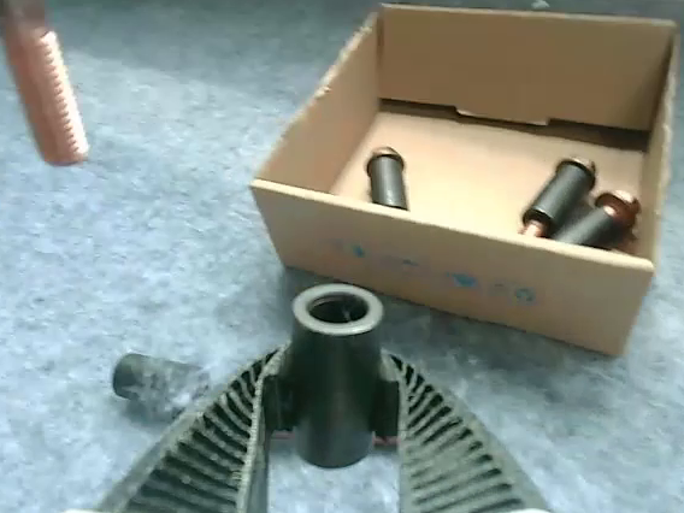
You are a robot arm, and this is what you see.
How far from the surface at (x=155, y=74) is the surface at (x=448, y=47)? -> The surface at (x=155, y=74) lies at a distance from the surface at (x=448, y=47) of about 0.229 m.
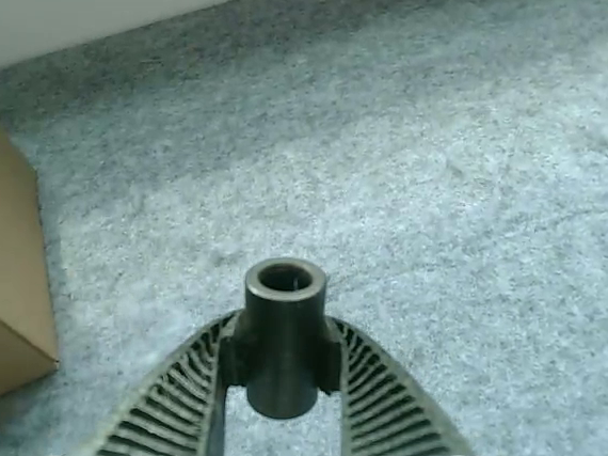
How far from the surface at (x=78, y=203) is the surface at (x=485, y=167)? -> The surface at (x=78, y=203) lies at a distance from the surface at (x=485, y=167) of about 0.229 m.
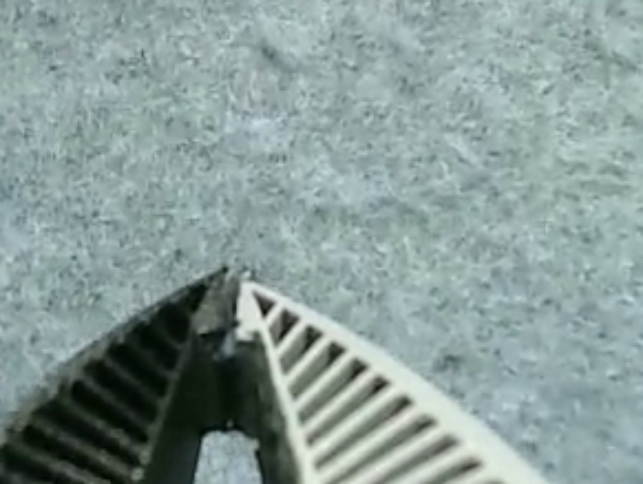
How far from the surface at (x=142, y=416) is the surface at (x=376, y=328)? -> The surface at (x=142, y=416) lies at a distance from the surface at (x=376, y=328) of about 0.077 m.
